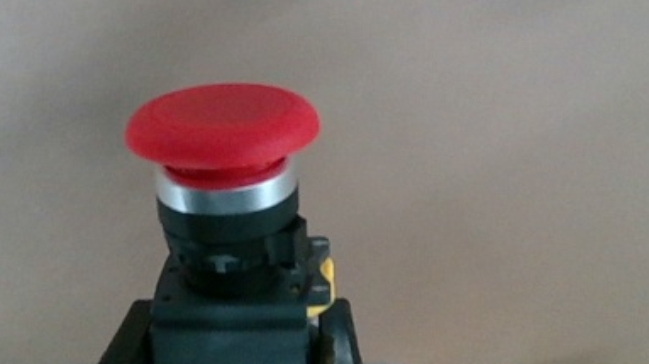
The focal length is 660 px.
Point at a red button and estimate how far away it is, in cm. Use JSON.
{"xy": [227, 134], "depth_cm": 12.8}
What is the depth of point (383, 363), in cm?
38.2
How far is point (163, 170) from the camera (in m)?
0.135
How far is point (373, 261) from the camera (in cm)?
35.8
